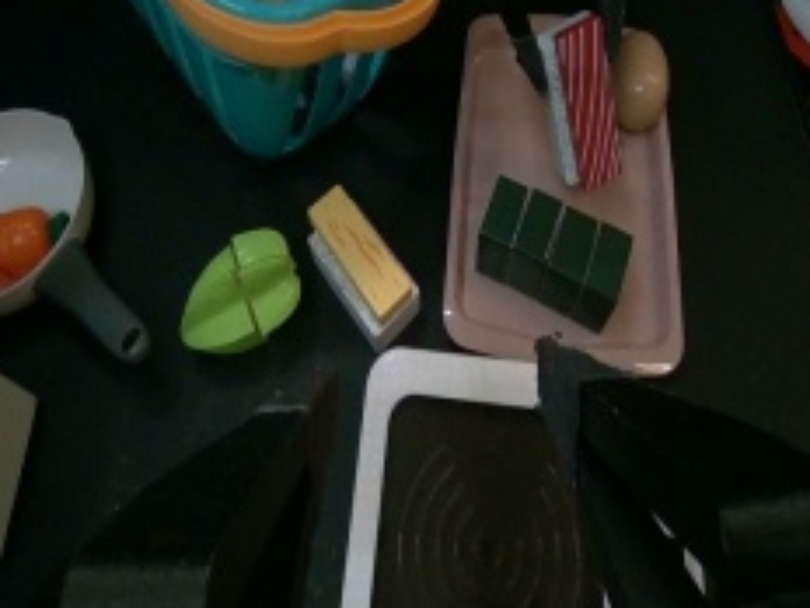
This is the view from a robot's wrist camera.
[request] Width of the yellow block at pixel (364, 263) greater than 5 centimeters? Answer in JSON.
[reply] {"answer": false}
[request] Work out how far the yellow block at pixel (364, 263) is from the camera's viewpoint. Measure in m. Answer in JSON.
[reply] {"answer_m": 0.318}
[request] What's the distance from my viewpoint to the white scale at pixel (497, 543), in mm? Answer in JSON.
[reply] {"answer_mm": 264}
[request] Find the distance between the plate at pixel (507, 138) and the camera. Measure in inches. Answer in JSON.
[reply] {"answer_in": 15.2}
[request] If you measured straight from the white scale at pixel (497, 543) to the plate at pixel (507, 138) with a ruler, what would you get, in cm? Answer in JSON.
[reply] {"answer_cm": 21.2}
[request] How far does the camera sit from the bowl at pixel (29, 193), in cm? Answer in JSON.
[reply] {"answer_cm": 36.8}
